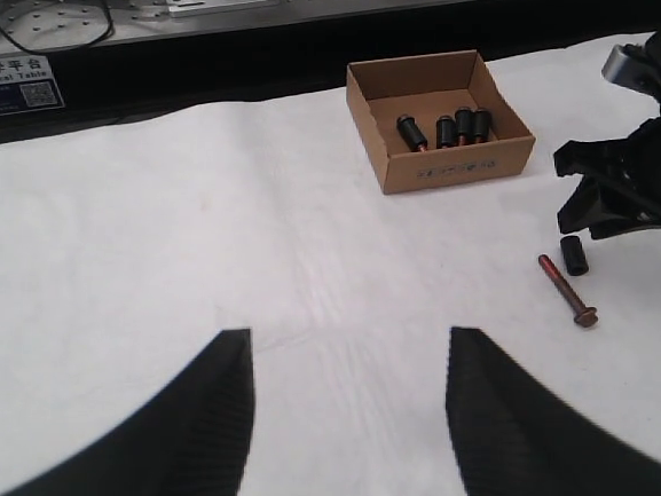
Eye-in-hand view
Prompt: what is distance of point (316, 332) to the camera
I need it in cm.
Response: 47.6 centimetres.

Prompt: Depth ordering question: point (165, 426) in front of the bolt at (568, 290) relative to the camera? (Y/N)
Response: Y.

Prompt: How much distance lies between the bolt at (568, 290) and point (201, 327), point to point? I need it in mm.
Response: 317 millimetres.

